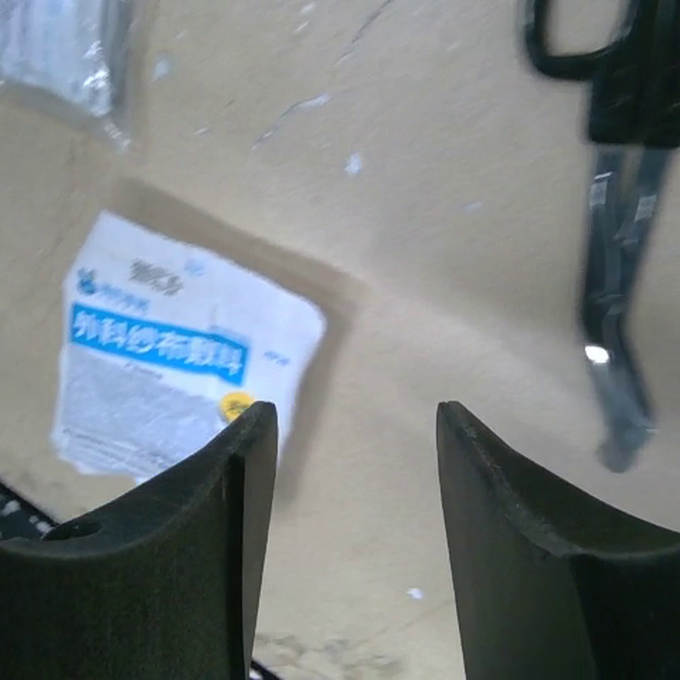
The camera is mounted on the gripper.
The lateral offset of the scissors from the gripper fingertips is 2.8 inches to the right.
Along the gripper's pointing direction, the scissors lies ahead of the fingertips by 2.5 inches.
